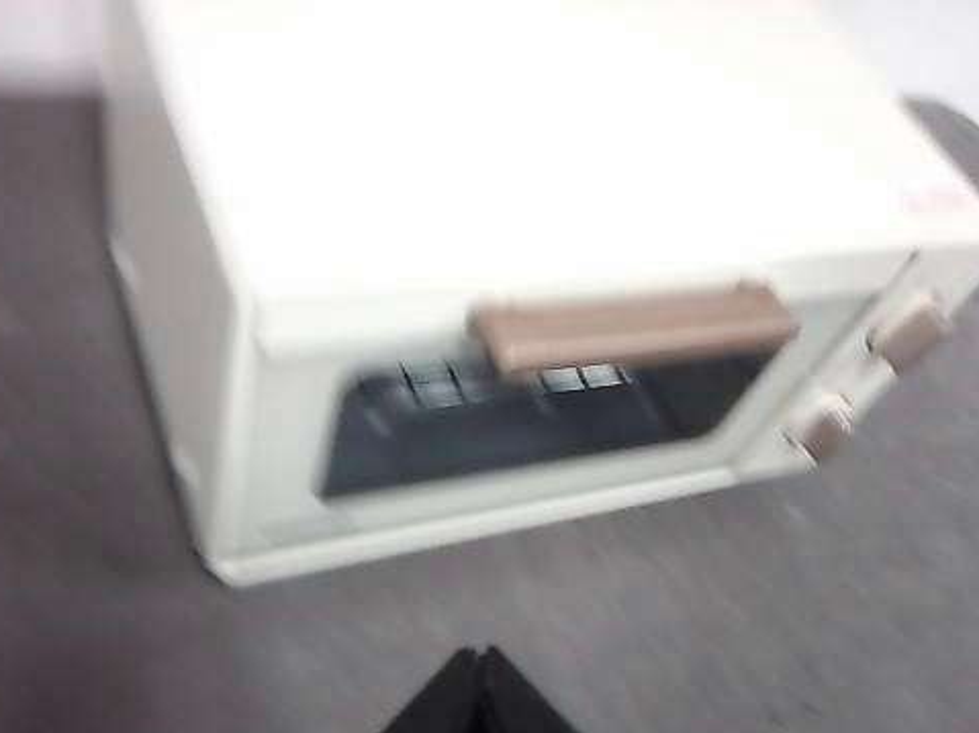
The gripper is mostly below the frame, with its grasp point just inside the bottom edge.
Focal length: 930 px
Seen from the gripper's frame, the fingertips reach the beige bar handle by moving 55 mm right, 6 mm up and 237 mm forward.
